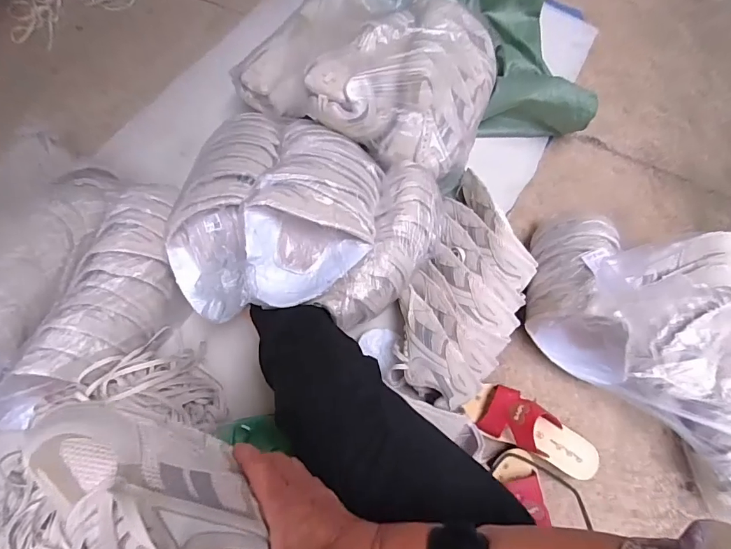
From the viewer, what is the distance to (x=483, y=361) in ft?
2.218

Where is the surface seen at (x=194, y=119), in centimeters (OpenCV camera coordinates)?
(-35.8, -32.5, 91.4)

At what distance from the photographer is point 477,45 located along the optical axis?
80.4 cm

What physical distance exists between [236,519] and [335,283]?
1.171 feet

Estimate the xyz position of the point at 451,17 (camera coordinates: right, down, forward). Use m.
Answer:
(0.161, -0.481, 0.807)

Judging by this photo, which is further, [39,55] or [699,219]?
[39,55]

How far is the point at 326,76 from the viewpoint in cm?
71.2

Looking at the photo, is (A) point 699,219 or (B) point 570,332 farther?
(A) point 699,219

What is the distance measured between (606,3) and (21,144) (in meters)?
1.328

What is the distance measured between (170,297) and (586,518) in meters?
0.782

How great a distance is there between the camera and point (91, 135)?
2.897ft

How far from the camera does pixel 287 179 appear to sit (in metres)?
0.642

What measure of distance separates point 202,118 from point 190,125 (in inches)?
1.14

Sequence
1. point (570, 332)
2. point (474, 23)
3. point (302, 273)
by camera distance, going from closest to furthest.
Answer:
point (302, 273) → point (570, 332) → point (474, 23)

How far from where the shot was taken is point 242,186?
69.6 cm

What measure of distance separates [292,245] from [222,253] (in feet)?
0.356

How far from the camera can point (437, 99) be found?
78.3 centimetres

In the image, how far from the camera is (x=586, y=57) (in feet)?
3.365

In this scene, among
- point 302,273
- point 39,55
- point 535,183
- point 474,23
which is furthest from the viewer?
point 39,55

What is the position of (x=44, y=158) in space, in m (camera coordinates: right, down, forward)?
(-0.553, -0.201, 0.758)

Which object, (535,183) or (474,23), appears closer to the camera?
(474,23)

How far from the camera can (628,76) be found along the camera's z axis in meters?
1.029

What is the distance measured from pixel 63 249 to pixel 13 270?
0.069 metres
